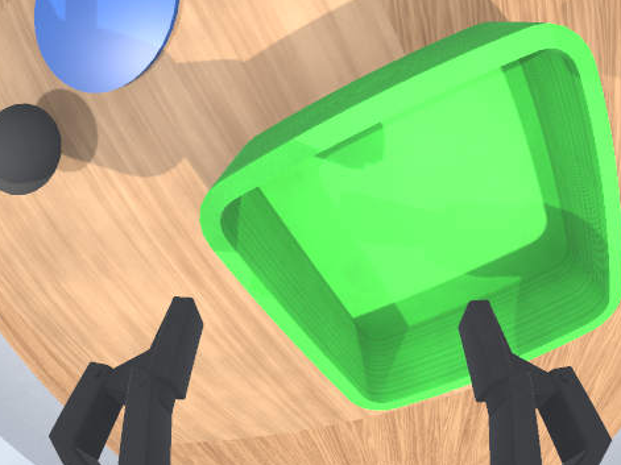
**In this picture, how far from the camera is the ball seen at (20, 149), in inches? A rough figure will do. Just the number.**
5

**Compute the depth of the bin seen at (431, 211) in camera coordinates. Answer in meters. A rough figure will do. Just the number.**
0.17

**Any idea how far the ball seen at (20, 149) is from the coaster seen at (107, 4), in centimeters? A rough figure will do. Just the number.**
8

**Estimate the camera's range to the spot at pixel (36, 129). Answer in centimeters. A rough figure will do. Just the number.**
14

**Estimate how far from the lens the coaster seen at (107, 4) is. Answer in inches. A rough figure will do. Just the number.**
5

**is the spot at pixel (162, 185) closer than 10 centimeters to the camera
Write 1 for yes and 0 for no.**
0

